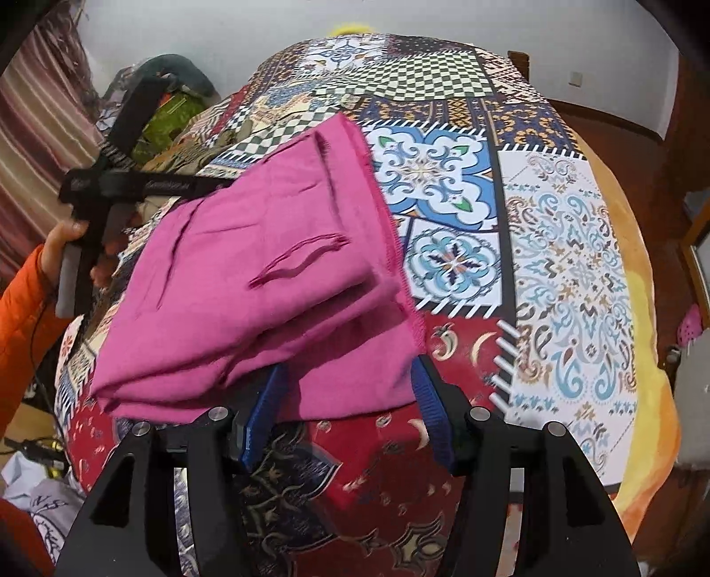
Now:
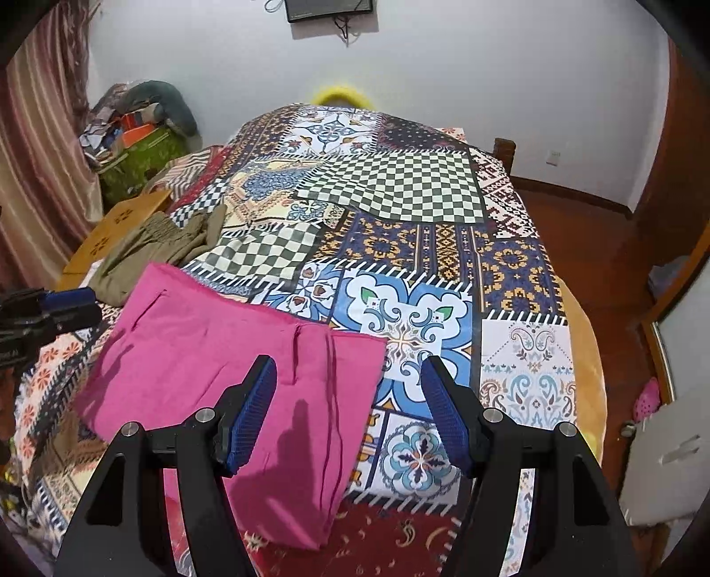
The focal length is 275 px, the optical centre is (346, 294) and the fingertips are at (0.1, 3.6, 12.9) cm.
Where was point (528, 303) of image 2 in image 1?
[541, 139]
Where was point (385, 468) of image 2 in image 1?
[414, 266]
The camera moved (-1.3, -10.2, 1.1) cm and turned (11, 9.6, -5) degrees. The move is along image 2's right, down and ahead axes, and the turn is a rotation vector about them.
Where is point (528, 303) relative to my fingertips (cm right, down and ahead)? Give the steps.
Match in image 1: (541, 139)
Lens distortion: too large to triangulate
Estimated depth: about 22.7 cm
Right of the camera: about 17.8 cm
Down from the camera: about 0.9 cm
Offset = (right, down, depth) - fingertips = (17.8, 0.9, 22.7) - (0.1, 3.6, 12.9) = (17.7, -2.7, 9.8) cm
Between the fingers? no
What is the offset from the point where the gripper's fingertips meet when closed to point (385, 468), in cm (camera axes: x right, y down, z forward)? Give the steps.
Match in image 1: (414, 266)
Lens distortion: too large to triangulate
Estimated depth: about 16.1 cm
Right of the camera: about 2.7 cm
Down from the camera: about 12.0 cm
Offset = (right, down, depth) - fingertips = (2.7, 12.0, 16.1) - (0.1, 3.6, 12.9) = (2.6, 8.4, 3.2) cm
Between the fingers? no
